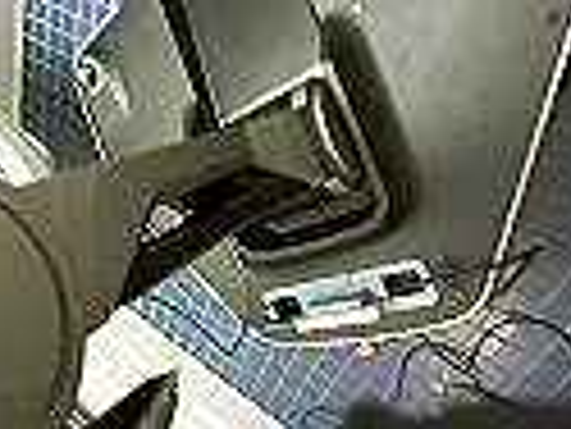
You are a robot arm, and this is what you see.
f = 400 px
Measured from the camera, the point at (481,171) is 0.412 metres away.
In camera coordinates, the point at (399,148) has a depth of 0.432 metres.
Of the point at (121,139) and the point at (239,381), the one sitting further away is the point at (239,381).
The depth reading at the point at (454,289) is 0.456 metres.
